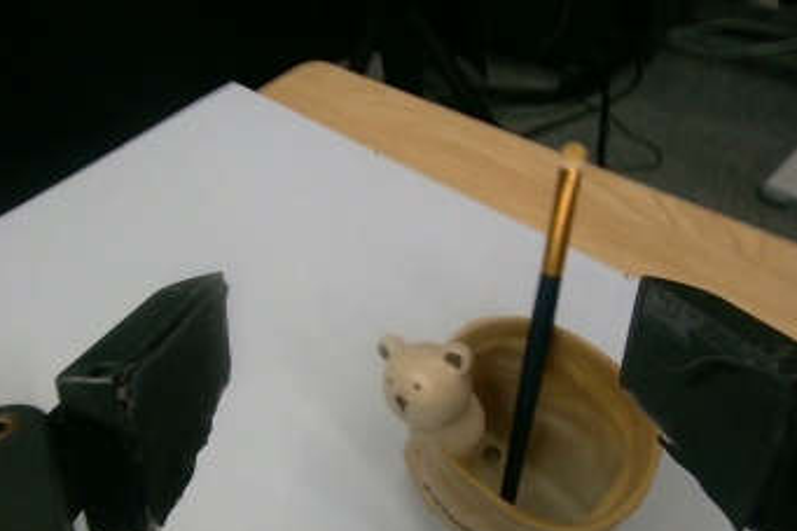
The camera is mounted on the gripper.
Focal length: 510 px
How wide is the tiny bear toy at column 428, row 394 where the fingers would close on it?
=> 25 millimeters
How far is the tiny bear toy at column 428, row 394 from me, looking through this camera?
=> 146 millimeters
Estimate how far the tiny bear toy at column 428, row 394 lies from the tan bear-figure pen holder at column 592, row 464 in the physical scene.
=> 87 millimeters
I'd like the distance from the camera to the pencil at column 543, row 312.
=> 162 millimeters
